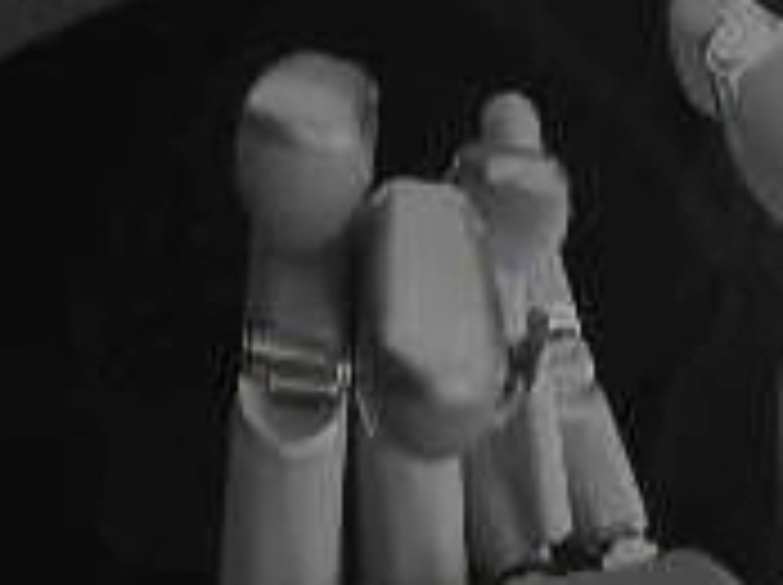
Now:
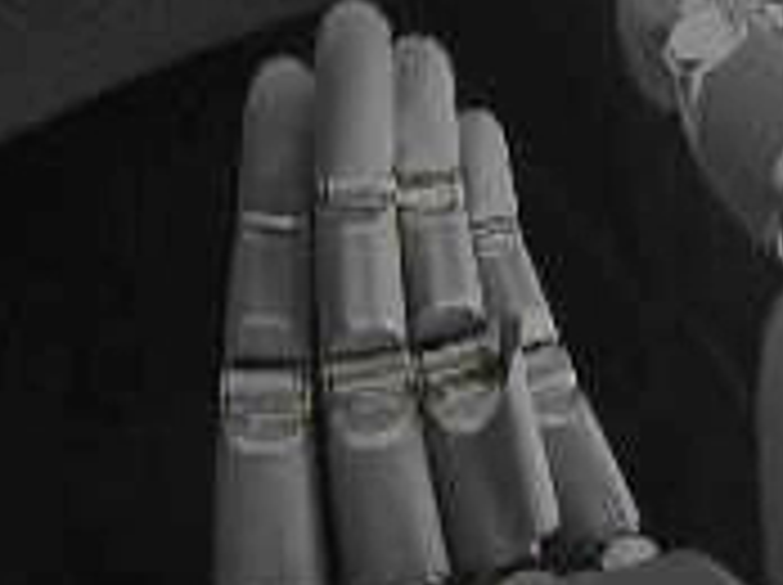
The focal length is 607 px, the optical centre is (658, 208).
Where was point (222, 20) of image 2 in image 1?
out of view
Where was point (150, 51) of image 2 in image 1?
out of view
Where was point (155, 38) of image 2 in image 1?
out of view
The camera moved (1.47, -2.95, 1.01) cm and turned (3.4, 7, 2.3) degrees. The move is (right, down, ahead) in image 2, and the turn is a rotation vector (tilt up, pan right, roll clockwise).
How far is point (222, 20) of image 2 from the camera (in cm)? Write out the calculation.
In image 1: out of view, so can't triangulate
Estimated depth ≈ 24.2 cm
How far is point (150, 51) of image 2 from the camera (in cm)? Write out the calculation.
In image 1: out of view, so can't triangulate
Estimated depth ≈ 21.2 cm
